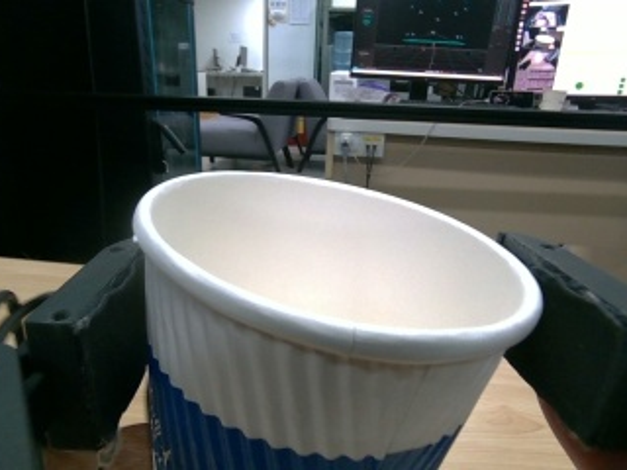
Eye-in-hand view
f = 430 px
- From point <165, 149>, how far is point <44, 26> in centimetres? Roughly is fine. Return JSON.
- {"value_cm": 55}
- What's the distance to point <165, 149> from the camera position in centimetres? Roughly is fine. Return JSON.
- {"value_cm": 156}
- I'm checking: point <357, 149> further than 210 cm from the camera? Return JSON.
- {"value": false}
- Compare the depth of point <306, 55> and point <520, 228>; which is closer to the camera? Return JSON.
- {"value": "point <520, 228>"}
